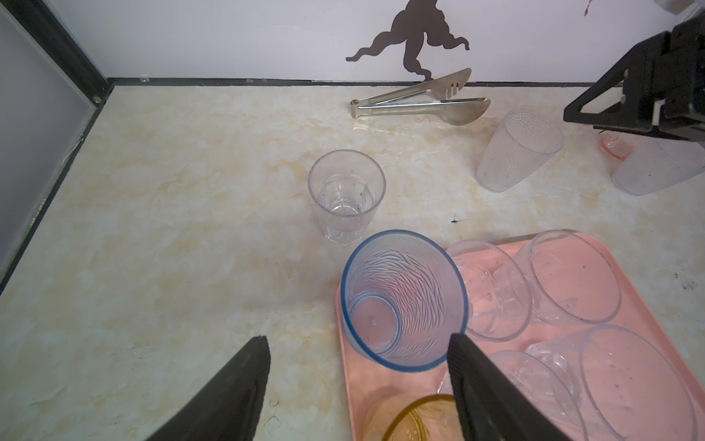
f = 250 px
Operator: Can you measure point 537,356 to point 155,160, in inches? No need to be exact.
Robot: 22 inches.
Operator: Depth of point 185,177 from the viewer, in inches? No need to be exact.
Robot: 14 inches.
Operator: For this image, determine the depth of point 567,260. Use inches. No need to be exact.
Robot: 13 inches.
Operator: which is nearer, point 537,356 or point 273,164
Robot: Point 537,356.
Operator: How far does the camera sit from point 112,17, in inches? No need to be exact.
Robot: 15 inches.
Operator: Can you tell how much farther the camera is from point 580,166 than from point 155,160, in inches? No need to be exact.
Robot: 3 inches.
